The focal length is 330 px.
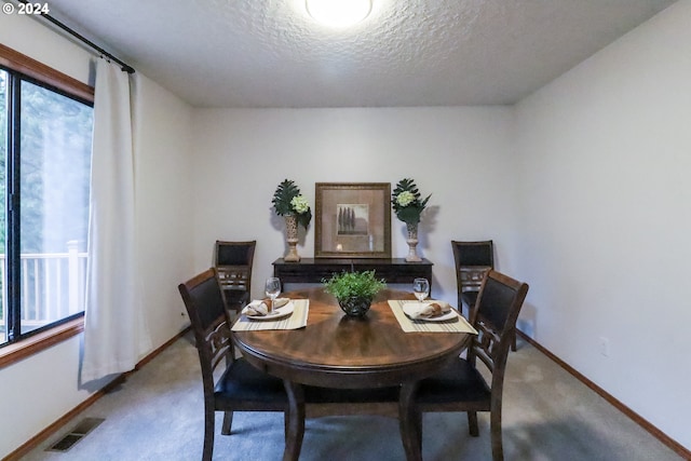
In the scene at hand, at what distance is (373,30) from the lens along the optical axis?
2080 mm

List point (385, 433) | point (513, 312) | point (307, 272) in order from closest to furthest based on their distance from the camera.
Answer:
1. point (513, 312)
2. point (385, 433)
3. point (307, 272)

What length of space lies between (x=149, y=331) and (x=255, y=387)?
5.78 ft

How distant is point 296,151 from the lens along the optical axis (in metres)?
3.64

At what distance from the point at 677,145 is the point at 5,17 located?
11.8 feet

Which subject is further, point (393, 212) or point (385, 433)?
point (393, 212)

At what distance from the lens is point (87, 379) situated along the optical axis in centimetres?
212

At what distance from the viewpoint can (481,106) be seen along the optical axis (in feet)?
11.7

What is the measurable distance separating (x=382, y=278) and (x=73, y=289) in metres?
2.54

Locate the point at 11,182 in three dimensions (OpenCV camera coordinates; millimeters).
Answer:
(-1834, -261, 1833)

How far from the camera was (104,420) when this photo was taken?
203cm

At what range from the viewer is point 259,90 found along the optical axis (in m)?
3.07

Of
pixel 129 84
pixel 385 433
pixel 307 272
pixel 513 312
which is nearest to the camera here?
pixel 513 312

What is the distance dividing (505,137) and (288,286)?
9.25ft

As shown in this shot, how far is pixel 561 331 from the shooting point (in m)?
2.79

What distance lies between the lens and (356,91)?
310 centimetres

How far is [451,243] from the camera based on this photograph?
349 cm

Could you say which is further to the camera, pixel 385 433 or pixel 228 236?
pixel 228 236

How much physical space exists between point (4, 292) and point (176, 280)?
1.49 metres

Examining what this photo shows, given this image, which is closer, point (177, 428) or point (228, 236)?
point (177, 428)

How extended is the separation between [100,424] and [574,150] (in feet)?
12.4

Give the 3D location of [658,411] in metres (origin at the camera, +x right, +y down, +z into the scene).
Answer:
(1.80, 1.04, 1.92)

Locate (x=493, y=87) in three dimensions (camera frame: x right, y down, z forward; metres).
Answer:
(1.36, -1.30, 3.05)
